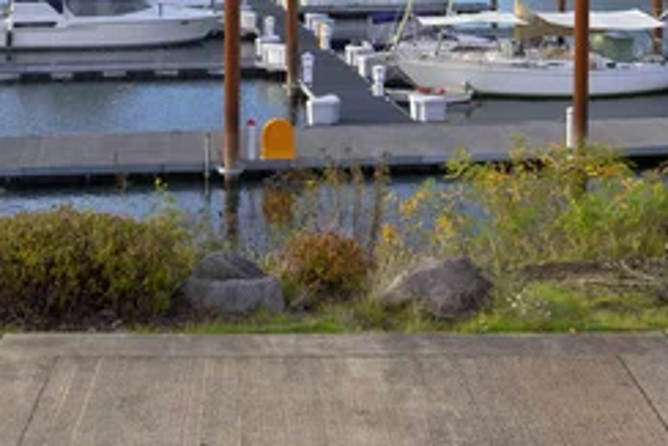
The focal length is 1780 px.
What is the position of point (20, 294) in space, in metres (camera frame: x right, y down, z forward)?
(-1.68, 0.38, 9.55)

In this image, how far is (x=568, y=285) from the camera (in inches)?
420

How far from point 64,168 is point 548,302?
1389 cm

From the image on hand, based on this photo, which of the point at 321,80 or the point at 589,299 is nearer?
the point at 589,299

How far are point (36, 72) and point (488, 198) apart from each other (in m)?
26.9

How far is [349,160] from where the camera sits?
23210mm

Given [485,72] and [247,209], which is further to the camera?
[485,72]

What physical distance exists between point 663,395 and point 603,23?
29.2 meters

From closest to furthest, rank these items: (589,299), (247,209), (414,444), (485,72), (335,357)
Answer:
(414,444) → (335,357) → (589,299) → (247,209) → (485,72)

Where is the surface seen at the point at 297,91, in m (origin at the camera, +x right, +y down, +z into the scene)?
(-0.76, -2.70, 36.53)

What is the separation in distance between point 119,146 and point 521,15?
45.8ft

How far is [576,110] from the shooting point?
2353cm

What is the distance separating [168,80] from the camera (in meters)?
40.3

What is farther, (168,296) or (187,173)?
(187,173)

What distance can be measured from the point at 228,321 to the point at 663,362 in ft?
7.78

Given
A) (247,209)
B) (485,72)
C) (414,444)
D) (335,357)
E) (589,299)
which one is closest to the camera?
(414,444)

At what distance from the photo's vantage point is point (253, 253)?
12949 millimetres

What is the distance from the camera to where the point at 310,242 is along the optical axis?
10658 millimetres

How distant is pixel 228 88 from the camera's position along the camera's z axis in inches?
936

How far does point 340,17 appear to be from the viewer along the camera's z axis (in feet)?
180

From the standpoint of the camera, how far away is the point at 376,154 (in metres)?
24.1

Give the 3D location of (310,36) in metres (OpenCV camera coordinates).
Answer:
(-0.64, -5.12, 48.81)

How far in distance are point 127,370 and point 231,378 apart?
517 millimetres
